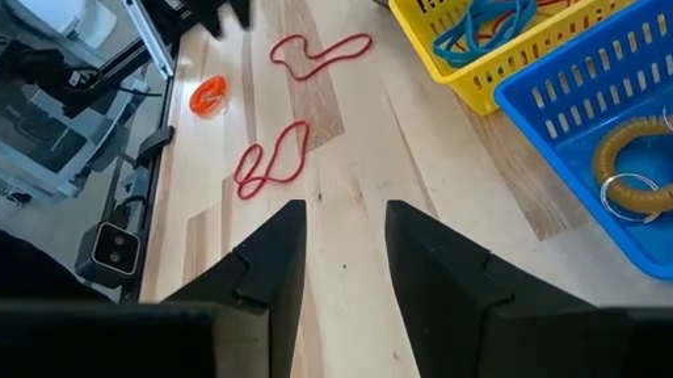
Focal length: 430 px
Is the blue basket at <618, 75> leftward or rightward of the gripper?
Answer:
Right.
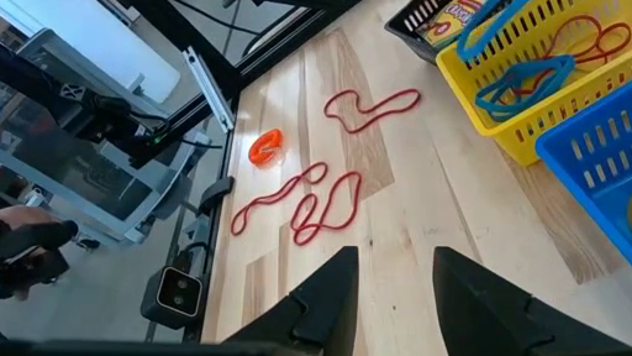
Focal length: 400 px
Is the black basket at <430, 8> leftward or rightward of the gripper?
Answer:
Right.
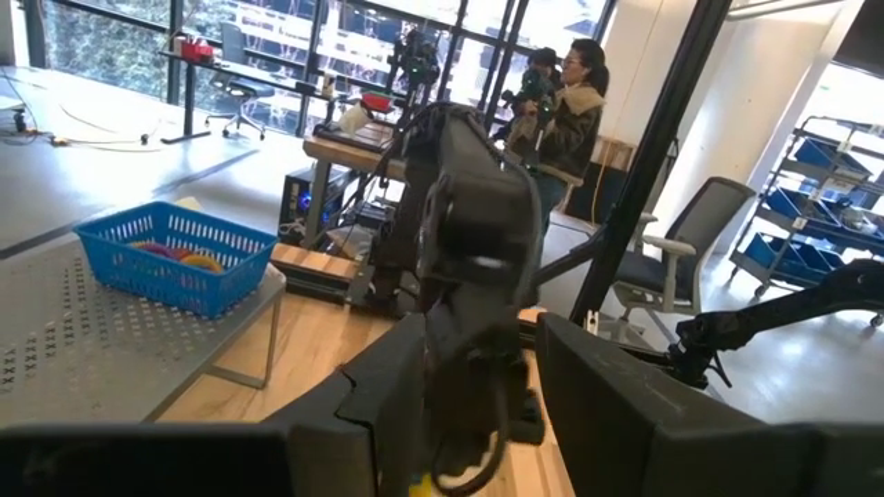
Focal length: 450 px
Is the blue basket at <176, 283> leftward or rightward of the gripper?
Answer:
Left.
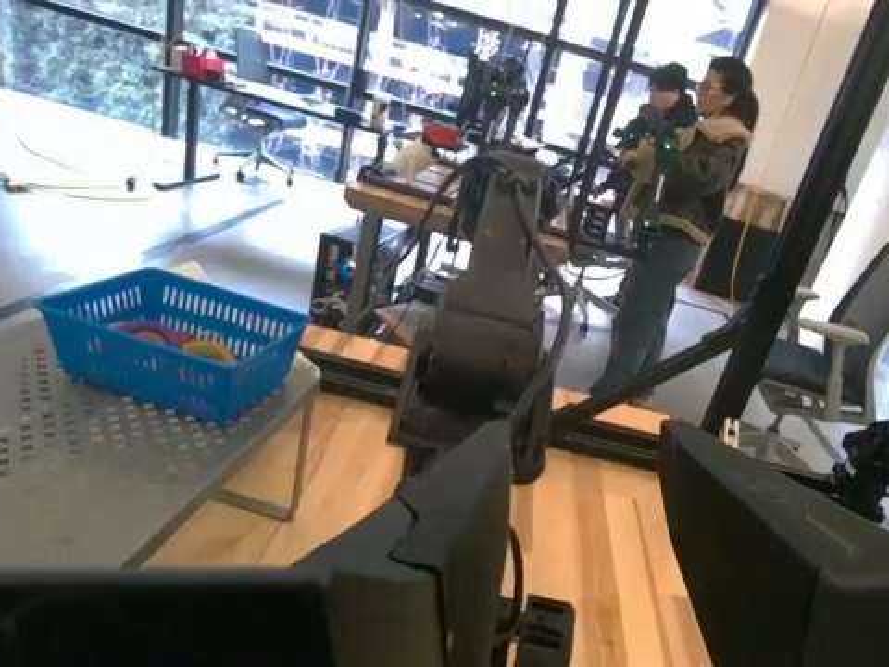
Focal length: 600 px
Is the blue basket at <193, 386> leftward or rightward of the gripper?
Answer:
Left.
